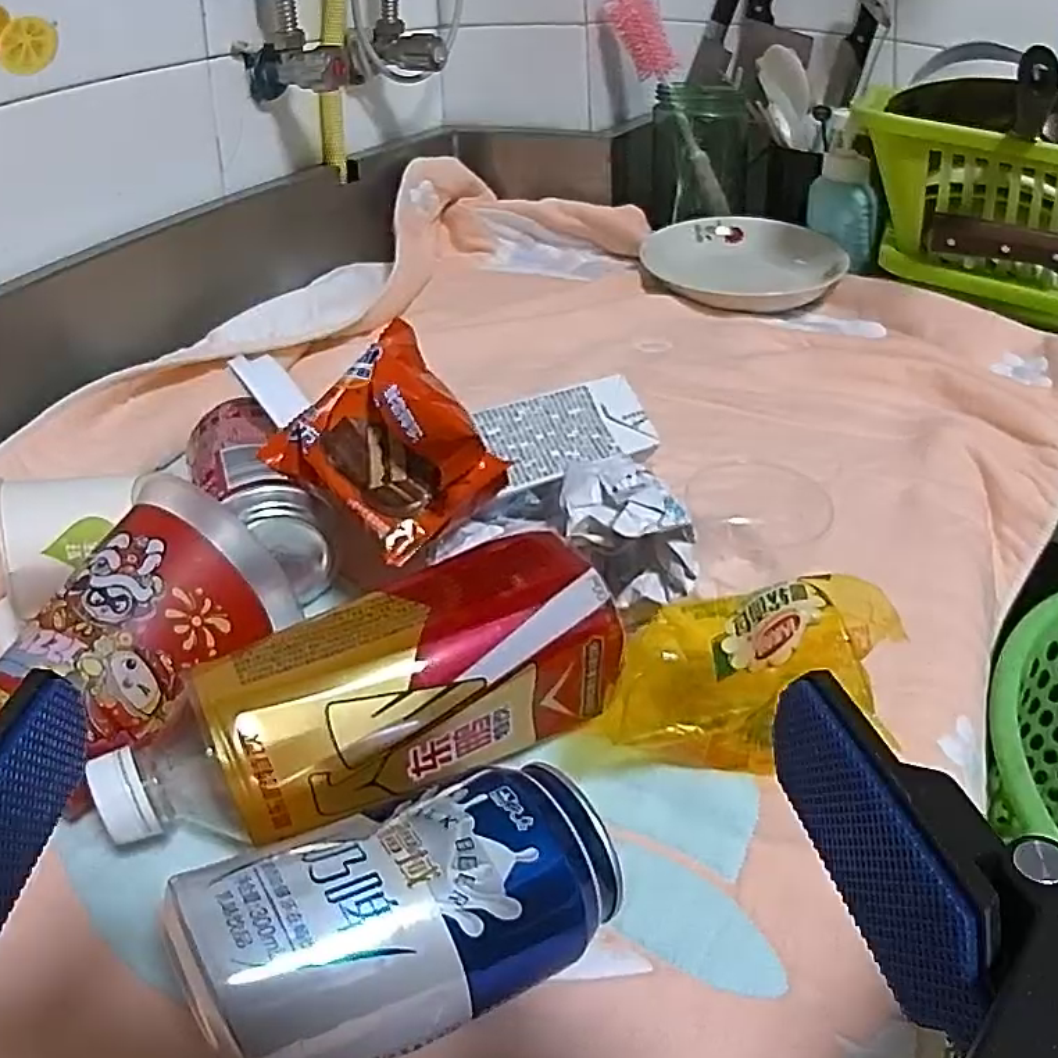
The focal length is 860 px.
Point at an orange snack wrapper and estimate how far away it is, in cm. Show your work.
Position in the image: (388, 439)
Endpoints: (330, 387), (458, 521)
Size in the image = √((458 - 330)² + (521 - 387)²) = 185 px
True size ≈ 7.4 cm
Depth = focal length × true size / size in the image = 860 × 7.4 / 185 = 34.4 cm
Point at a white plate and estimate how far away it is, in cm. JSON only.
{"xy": [735, 264], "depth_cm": 72.0}
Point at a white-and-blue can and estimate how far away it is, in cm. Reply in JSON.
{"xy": [333, 953], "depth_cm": 16.9}
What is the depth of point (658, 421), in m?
0.499
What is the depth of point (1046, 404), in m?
0.470
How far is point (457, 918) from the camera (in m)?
0.179
